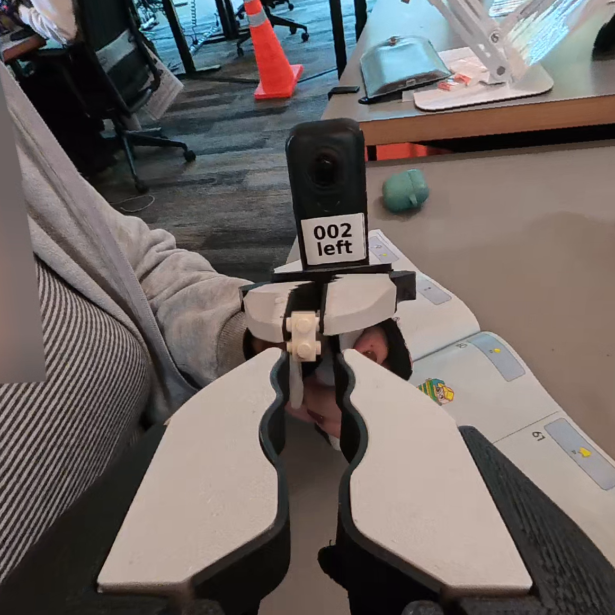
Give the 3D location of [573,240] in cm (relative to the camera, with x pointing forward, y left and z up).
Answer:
(43.5, -26.3, 6.0)

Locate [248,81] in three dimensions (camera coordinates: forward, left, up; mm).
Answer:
(3758, 467, 1714)

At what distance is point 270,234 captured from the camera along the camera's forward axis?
1.951m

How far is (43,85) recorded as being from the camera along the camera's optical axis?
2453 millimetres

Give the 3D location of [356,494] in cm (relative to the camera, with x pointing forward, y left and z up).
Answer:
(7.3, -0.9, -3.5)

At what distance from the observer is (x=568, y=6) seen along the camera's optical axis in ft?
1.949

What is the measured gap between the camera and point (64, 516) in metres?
0.069

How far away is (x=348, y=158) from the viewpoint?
0.261m

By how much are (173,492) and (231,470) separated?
0.037 feet

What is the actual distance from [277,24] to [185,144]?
2.805 m

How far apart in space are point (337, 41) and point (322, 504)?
1.069m

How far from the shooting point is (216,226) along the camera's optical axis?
6.908 ft

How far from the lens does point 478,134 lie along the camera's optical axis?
0.595 m

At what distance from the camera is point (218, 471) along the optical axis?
0.079 m

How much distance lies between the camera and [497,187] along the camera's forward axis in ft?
1.746

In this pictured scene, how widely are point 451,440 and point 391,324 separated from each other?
0.428 ft
